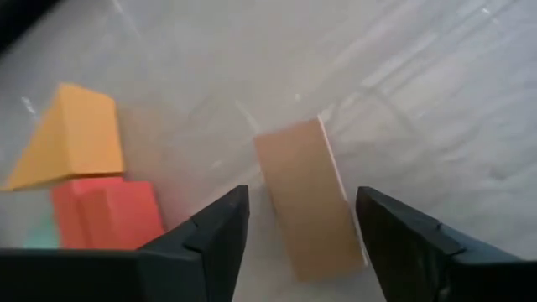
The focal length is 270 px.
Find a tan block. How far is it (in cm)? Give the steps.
Pixel: (310, 197)
Edge pixels: (286, 128), (332, 276)
Span in the image = sqrt((332 - 286)**2 + (276 - 128)**2) = 155 px
Actual span ~ 6.4 cm
Distance = focal length * actual span / span in the image = 270 * 6.4 / 155 = 11.1 cm
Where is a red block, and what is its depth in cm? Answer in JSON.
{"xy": [106, 213], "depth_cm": 11.2}
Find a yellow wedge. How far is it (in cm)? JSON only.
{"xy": [75, 137], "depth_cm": 12.2}
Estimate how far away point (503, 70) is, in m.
0.11
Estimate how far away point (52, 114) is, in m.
0.12
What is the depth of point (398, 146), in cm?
11.9
